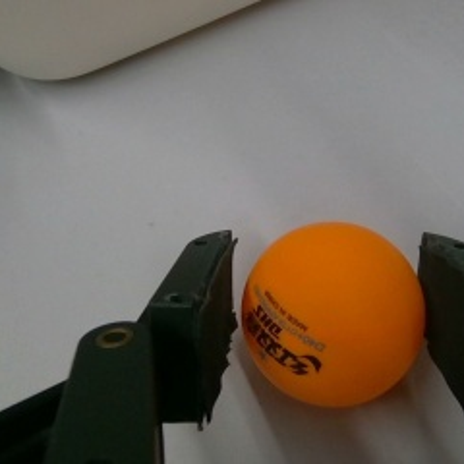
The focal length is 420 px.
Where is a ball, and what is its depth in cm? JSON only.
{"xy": [333, 296], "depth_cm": 6.5}
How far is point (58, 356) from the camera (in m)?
0.116
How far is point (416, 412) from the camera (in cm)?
10.3
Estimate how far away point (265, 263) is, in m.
0.075
